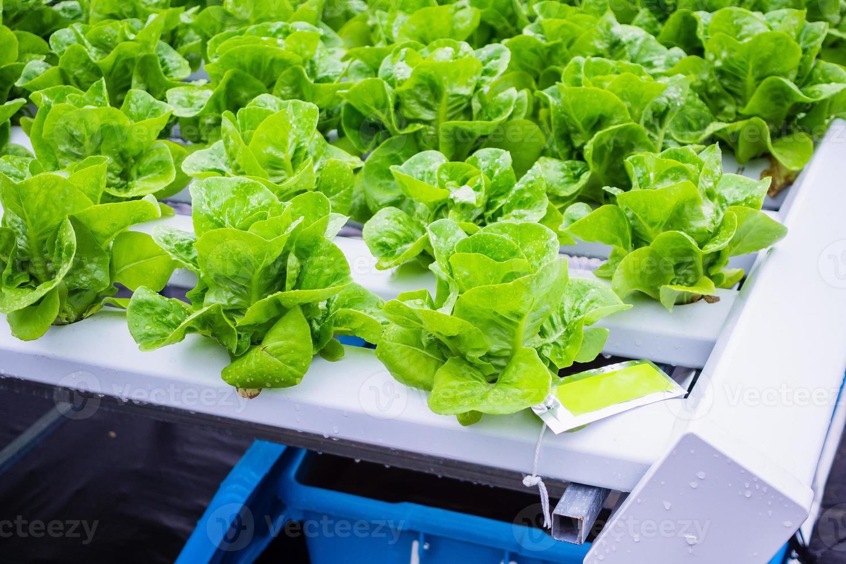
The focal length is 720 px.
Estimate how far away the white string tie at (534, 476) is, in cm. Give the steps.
Endpoints: (543, 422), (548, 528)
Real size ≈ 8.6 cm
Apparent size = sqrt((548 - 543)^2 + (528 - 422)^2) = 106 px
Depth = focal length * real size / apparent size = 720 * 8.6 / 106 = 58.4 cm
